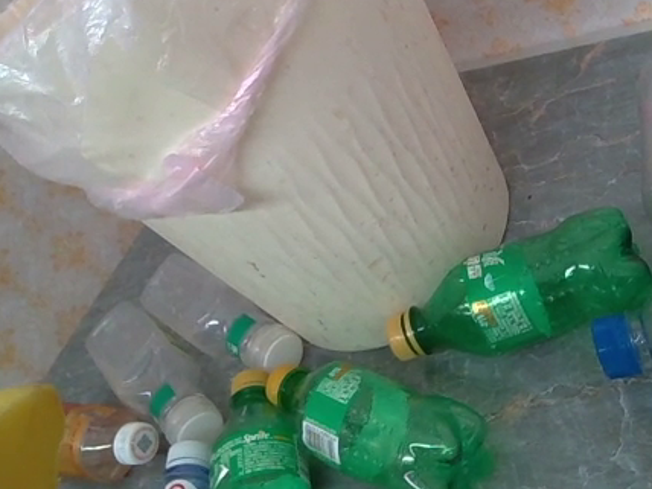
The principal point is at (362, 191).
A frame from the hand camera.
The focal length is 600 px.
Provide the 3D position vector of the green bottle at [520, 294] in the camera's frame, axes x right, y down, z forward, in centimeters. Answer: (8.9, 5.8, 33.6)
